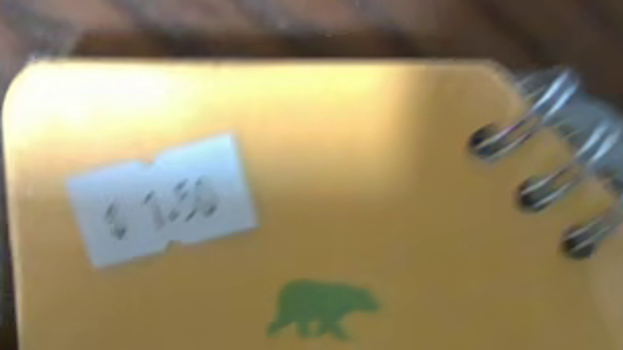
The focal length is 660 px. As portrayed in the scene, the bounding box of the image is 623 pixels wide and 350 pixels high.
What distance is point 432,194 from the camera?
8.2 centimetres

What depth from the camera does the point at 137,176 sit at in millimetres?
81

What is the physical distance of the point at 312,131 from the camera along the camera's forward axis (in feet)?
0.27

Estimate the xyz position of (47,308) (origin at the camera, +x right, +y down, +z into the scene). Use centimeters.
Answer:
(-3.3, 1.7, 8.2)

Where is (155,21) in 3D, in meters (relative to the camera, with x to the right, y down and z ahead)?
(-0.021, -0.021, 0.090)

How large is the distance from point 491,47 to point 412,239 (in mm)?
30

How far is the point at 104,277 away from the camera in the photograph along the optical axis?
82 millimetres

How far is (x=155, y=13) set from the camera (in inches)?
3.53

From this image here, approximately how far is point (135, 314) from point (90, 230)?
12 millimetres

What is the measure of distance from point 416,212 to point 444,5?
3.0 centimetres

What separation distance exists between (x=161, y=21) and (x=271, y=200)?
1.16 inches

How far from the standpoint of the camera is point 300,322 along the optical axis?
3.28 inches

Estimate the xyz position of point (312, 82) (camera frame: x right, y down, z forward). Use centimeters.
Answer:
(0.0, -1.1, 8.1)

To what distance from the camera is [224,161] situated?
0.08 m

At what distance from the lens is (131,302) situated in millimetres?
83

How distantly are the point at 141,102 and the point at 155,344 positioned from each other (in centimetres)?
3.1

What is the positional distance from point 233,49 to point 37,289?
0.04 m

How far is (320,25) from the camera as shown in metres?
0.09
